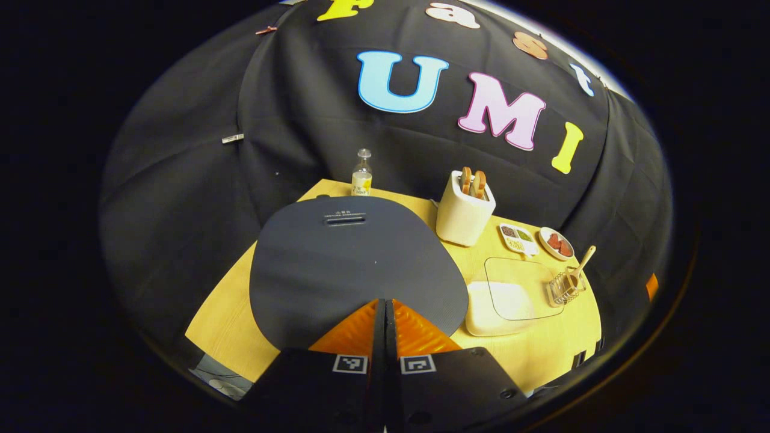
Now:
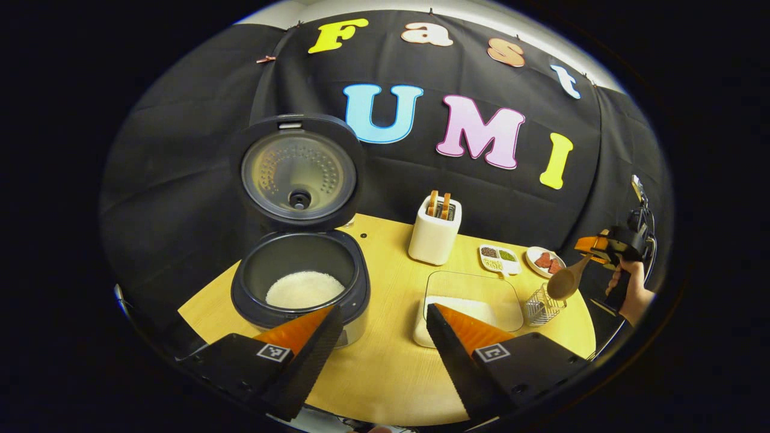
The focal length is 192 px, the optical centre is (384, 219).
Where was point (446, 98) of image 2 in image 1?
[472, 75]
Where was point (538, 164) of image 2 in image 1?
[552, 149]
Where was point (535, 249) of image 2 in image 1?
[546, 229]
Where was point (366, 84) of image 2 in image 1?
[385, 51]
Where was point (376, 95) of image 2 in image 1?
[396, 63]
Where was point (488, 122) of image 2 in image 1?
[511, 104]
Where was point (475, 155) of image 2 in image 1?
[496, 133]
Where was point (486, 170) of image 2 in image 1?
[504, 149]
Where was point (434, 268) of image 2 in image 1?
[465, 250]
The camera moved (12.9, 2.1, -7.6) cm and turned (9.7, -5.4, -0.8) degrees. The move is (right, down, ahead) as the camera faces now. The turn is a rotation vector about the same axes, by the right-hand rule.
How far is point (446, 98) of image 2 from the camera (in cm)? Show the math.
In image 1: (472, 75)
Lens distortion: too large to triangulate
Depth ≈ 58.6 cm
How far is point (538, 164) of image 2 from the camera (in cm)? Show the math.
In image 1: (552, 149)
Lens distortion: too large to triangulate
Depth ≈ 59.6 cm
